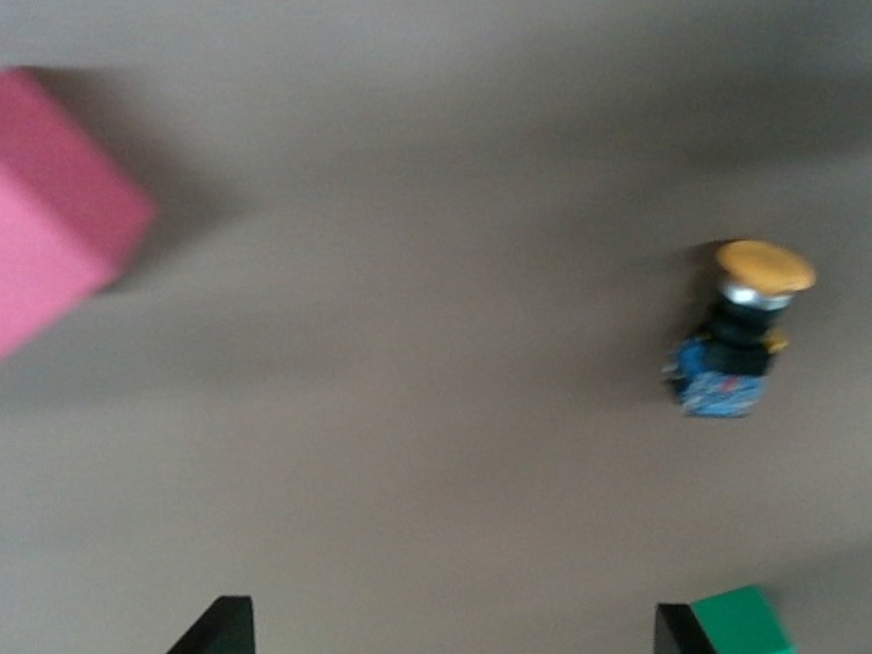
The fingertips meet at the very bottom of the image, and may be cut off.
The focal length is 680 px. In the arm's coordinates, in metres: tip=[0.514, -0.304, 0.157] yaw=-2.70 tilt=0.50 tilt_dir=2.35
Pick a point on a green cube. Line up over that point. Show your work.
Green cube: pixel (741, 624)
Spot straight below the gripper: (405, 328)
Gap right in the picture ≈ 0.195 m
Gap up in the picture ≈ -0.231 m
Picture right, in the arm's axes = (cos(yaw), sin(yaw)) = (cos(-2.70), sin(-2.70)) = (-0.904, -0.427)
Picture up, in the arm's axes = (-sin(yaw), cos(yaw)) = (0.427, -0.904)
Move = gap right * picture right + gap up * picture up = 0.195 * (-0.904, -0.427) + (-0.231) * (0.427, -0.904) = (-0.275, 0.126) m
Goal = tip + move = (0.514, -0.304) + (-0.275, 0.126) = (0.239, -0.178) m
Distance to move = sqrt((-0.275)^2 + 0.126^2) = 0.302 m
Lined up to begin with (within 0.02 m)? 0.302 >= 0.02, so no
